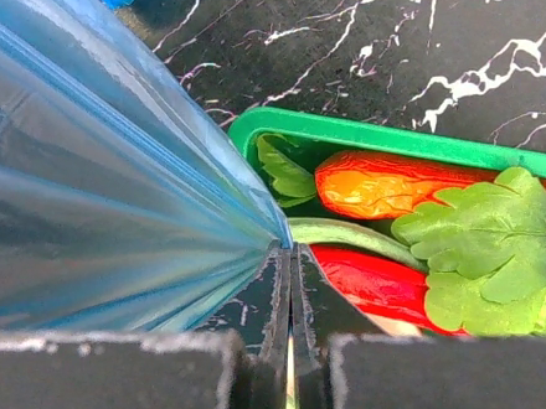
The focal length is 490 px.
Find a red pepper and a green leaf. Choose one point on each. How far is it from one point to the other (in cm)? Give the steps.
Red pepper: at (382, 286), depth ≈ 25.2 cm
Green leaf: at (506, 239), depth ≈ 24.9 cm
Offset in the image plane ≈ 6.8 cm
Depth offset = 25.2 - 24.9 = 0.3 cm
Distance = √(offset in the image plane² + depth offset²) = √(6.8² + 0.3²) = 6.8 cm
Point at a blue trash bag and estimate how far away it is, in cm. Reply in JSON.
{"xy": [73, 196], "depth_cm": 13.9}
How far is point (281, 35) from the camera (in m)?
0.289
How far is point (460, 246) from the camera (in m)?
0.253
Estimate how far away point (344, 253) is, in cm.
26.1
